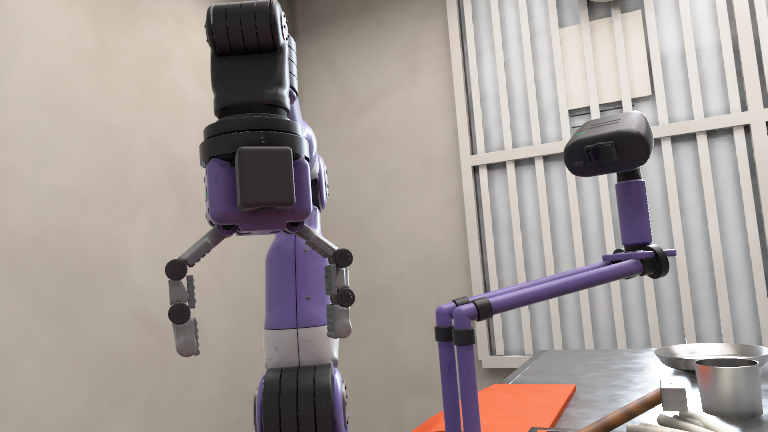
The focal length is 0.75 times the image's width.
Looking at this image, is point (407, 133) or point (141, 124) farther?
point (407, 133)

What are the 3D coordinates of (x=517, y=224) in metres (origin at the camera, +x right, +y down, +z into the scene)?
(0.597, 0.038, 2.602)

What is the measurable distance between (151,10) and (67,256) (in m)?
1.046

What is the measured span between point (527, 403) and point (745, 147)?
62.91 inches

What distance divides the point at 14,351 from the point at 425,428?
1233 mm

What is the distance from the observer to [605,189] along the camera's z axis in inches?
96.53

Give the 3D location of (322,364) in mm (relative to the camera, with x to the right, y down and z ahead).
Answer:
(-55, 134, 525)

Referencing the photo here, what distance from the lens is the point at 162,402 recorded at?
2.137 meters

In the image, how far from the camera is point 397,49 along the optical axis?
9.699ft

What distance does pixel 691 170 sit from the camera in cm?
234.5

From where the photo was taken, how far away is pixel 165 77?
2331mm

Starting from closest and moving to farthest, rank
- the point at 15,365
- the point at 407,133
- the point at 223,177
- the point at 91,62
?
the point at 223,177, the point at 15,365, the point at 91,62, the point at 407,133

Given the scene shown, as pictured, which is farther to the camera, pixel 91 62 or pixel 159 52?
pixel 159 52

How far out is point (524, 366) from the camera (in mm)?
1821

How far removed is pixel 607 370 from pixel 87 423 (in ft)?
5.285

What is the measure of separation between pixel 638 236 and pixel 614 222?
1.927 metres

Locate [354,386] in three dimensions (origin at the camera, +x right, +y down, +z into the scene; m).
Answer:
(-0.150, 0.866, 2.953)

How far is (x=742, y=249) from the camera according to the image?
225.5 cm

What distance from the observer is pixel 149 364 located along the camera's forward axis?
2103 millimetres

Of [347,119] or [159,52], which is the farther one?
[347,119]

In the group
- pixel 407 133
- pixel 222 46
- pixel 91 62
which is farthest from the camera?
pixel 407 133

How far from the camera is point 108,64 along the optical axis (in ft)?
6.844

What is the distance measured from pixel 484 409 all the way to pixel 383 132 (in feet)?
6.293
